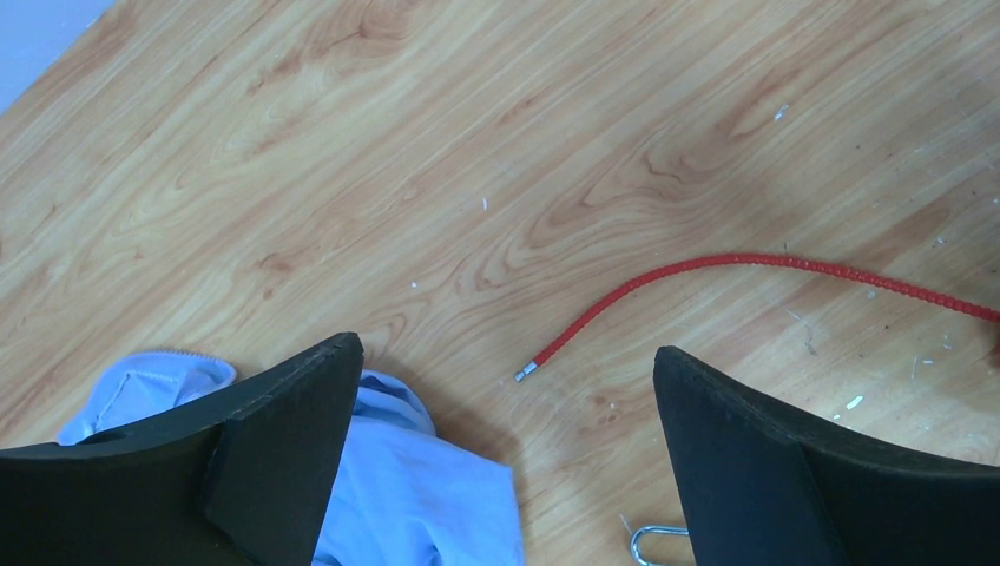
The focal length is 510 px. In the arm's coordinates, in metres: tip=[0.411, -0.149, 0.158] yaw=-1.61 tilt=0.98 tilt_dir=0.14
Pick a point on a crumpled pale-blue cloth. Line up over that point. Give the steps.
Crumpled pale-blue cloth: at (401, 484)
Spot straight below the gripper: (573, 343)
Error right in the image: about -0.071 m
Error up in the image: about -0.067 m
Image right, in the arm's axes = (cos(yaw), sin(yaw)) = (cos(-1.61), sin(-1.61)) = (-0.039, -0.999)
Image up, in the arm's axes = (-sin(yaw), cos(yaw)) = (0.999, -0.039)
Move = error right * image right + error up * image up = -0.071 * (-0.039, -0.999) + (-0.067) * (0.999, -0.039) = (-0.064, 0.074) m
New position = tip + move = (0.411, -0.149) + (-0.064, 0.074) = (0.347, -0.075) m
Distance to move = sqrt((-0.064)^2 + 0.074^2) = 0.098 m
Already lined up (within 0.02 m)? 0.098 >= 0.02, so no
